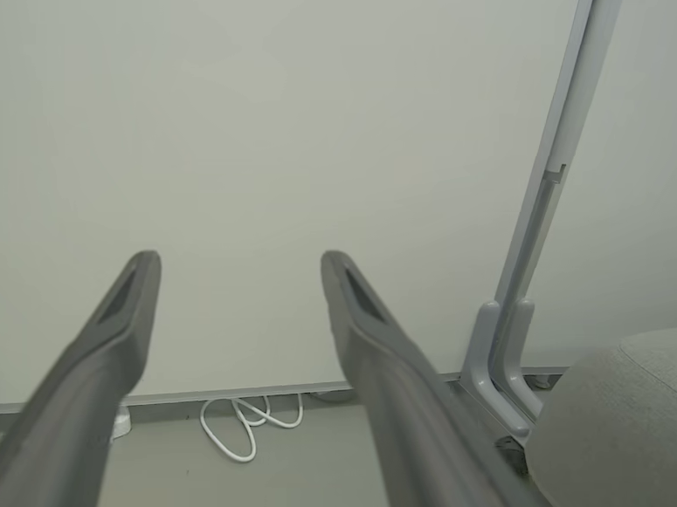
### How far back from the lens is point 535,125?
Approximately 75.6cm.

### Depth estimate for point 450,368, please.
Approximately 92.7cm.

### How far back from the lens is point 423,11?
Approximately 61.5cm.

### How far is point 576,204 to point 148,7?
Approximately 79.0cm.

### hey which is further back, point 576,204 or point 148,7
Point 576,204.

